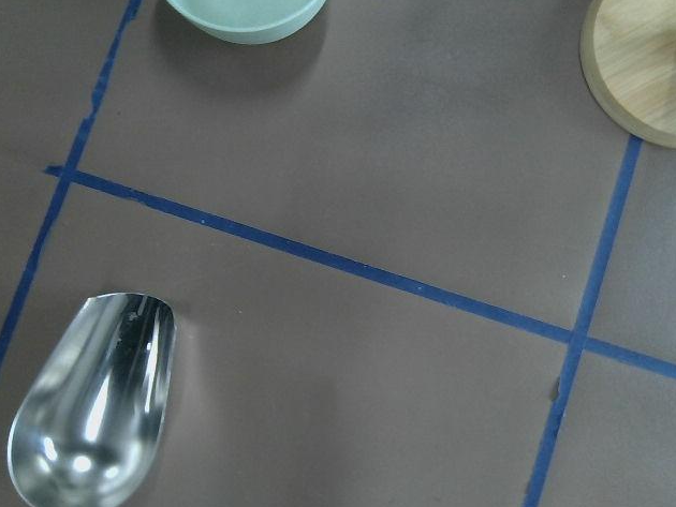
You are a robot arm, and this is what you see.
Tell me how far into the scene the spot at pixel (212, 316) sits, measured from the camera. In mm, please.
369 millimeters
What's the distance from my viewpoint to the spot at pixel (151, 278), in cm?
37.4 centimeters
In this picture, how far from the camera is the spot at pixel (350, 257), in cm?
36.9 centimeters
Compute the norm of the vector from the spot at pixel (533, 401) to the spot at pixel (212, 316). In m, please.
0.241 meters
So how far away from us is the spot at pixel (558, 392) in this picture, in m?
0.356 meters
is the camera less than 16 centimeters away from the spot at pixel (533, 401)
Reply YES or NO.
NO
